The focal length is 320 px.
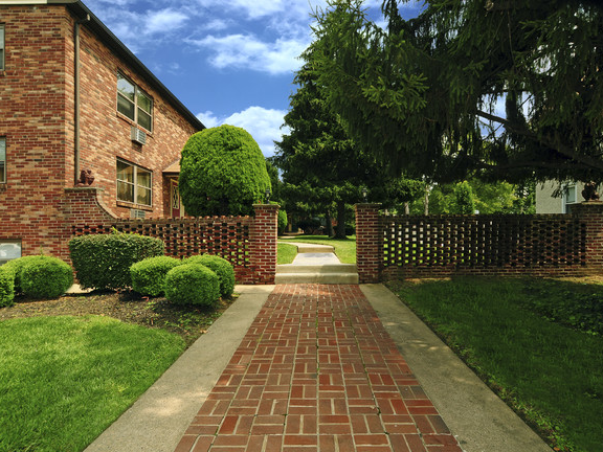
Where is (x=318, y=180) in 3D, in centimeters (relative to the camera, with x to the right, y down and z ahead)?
(103, -270, 1907)

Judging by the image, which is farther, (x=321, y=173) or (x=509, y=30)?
(x=321, y=173)

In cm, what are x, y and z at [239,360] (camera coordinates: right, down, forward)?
(-70, 152, 365)

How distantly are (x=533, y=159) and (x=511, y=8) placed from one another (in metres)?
3.27

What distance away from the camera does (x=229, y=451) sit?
2197 millimetres

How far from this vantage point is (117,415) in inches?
104

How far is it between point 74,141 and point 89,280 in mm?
4488

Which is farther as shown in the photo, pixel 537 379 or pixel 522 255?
pixel 522 255

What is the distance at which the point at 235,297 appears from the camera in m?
6.64

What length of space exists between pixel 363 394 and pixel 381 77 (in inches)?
155

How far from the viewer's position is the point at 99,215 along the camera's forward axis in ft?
27.1

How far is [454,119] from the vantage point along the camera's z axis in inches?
201

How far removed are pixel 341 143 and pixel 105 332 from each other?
15.9 meters

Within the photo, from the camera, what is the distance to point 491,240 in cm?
830

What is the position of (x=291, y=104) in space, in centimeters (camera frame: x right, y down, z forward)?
(-62, -766, 2022)

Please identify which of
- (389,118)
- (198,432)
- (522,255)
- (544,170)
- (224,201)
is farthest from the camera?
(224,201)

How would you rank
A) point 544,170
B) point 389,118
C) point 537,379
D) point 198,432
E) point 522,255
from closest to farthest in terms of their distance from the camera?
point 198,432 < point 537,379 < point 389,118 < point 544,170 < point 522,255

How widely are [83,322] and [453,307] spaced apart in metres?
5.98

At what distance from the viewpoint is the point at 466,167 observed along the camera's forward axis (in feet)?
22.7

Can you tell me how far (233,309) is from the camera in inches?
228

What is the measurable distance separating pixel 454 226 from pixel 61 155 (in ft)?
34.2

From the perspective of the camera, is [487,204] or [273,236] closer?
[273,236]

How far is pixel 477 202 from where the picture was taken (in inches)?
1372
